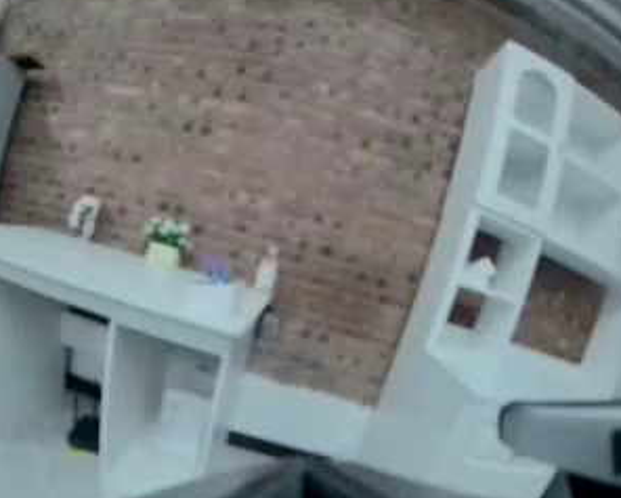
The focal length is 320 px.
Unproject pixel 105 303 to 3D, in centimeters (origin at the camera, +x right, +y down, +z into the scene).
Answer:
(-49.4, 11.8, 67.3)

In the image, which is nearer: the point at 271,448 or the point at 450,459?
the point at 450,459

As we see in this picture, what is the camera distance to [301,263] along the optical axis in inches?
50.58

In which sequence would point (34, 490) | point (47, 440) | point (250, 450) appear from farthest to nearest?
point (250, 450)
point (47, 440)
point (34, 490)

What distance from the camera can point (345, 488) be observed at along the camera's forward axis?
0.074m

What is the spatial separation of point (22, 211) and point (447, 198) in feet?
6.445

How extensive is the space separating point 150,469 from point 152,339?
452 millimetres

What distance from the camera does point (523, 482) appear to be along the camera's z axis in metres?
0.672

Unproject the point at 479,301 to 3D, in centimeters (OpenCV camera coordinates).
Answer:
(72.3, 20.5, 125.4)

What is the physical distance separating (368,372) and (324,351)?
0.220m

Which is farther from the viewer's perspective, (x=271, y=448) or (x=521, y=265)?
(x=271, y=448)

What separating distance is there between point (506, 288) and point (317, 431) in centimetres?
99.3

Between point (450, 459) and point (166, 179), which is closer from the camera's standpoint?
point (450, 459)

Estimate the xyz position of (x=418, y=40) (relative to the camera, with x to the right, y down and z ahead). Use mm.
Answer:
(477, -940, 1301)

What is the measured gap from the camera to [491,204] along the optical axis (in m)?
0.983

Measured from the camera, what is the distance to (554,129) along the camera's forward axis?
98.6 centimetres

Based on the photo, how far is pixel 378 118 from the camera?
129.5cm

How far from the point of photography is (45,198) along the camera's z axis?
1.257 meters

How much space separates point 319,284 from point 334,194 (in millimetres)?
371

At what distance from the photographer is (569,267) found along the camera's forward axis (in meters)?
1.305

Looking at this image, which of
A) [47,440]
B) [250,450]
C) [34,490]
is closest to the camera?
[34,490]

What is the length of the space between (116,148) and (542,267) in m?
1.996

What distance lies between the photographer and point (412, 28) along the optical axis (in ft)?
4.270
